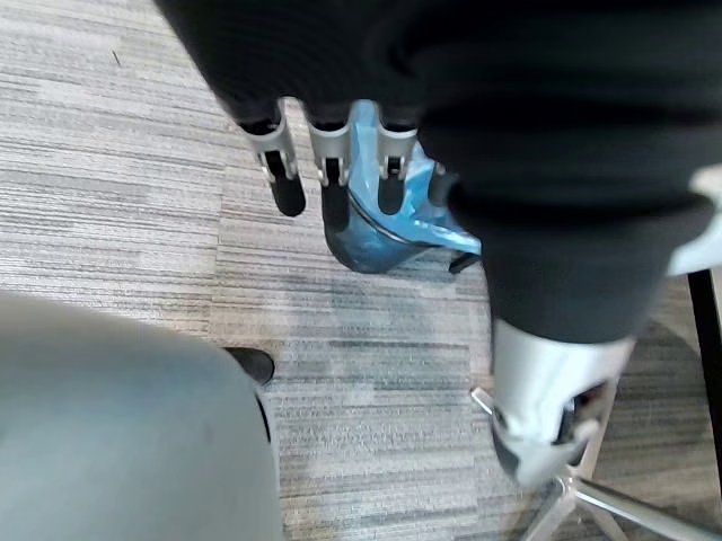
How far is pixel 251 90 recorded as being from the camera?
0.232 feet

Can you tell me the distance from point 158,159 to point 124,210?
3.99 inches

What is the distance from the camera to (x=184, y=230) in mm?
552

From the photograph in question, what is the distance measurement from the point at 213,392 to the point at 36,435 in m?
0.06

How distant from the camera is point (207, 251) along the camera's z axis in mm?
554

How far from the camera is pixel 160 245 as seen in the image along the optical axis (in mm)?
538

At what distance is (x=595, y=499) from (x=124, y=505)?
67.5 cm

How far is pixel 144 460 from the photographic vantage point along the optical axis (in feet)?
0.32

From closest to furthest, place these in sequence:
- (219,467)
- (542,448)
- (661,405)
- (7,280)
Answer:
(542,448) < (219,467) < (7,280) < (661,405)

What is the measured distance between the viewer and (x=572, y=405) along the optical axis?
79 mm

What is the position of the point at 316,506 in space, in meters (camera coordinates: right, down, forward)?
(-0.084, 0.347, 0.525)

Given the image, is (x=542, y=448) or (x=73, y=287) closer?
(x=542, y=448)

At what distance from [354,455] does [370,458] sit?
0.03 metres

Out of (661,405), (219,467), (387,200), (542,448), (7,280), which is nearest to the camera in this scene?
(542,448)

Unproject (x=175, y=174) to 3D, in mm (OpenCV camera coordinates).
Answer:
(-325, -178, 567)

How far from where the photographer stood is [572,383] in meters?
0.07

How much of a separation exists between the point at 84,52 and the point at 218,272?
17.36 inches

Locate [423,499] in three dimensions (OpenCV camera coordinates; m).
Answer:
(0.088, 0.367, 0.573)

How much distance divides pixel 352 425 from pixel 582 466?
0.41m

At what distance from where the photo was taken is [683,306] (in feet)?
2.72

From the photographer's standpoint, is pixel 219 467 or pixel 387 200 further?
pixel 387 200

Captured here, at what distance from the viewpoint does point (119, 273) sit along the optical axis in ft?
1.69
